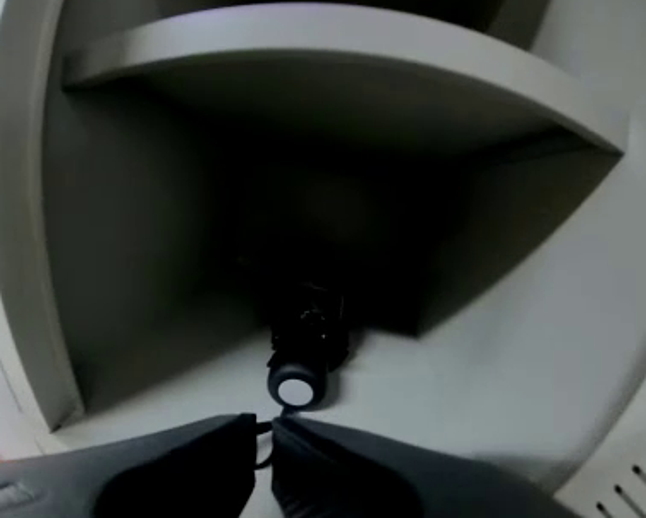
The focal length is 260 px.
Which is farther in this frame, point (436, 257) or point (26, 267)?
point (436, 257)

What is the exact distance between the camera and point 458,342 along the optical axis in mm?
227

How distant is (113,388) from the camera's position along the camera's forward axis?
12.5 cm

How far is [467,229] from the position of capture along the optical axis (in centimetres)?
26.2

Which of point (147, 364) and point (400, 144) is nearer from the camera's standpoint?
point (147, 364)

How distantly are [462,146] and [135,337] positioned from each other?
327 millimetres

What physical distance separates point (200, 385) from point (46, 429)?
0.109 meters

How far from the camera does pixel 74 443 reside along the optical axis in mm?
78

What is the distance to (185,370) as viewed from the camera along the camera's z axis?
6.72 inches

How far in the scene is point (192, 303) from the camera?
0.905 feet

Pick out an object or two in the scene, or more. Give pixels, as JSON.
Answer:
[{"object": "tall grey metal locker", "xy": [5, 202]}, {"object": "short black folded umbrella", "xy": [313, 325]}, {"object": "compartment floor", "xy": [493, 390]}, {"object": "grey metal shelf", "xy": [356, 48]}]

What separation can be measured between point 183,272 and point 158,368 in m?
0.130

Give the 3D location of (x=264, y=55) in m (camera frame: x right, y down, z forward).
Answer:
(-0.019, -0.083, 0.091)

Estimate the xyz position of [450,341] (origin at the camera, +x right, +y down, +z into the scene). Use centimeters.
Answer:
(12.6, 7.6, 24.3)

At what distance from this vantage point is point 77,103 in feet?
0.290

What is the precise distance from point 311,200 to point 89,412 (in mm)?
409

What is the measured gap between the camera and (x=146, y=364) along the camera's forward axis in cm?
15.9

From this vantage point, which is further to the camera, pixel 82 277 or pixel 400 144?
pixel 400 144
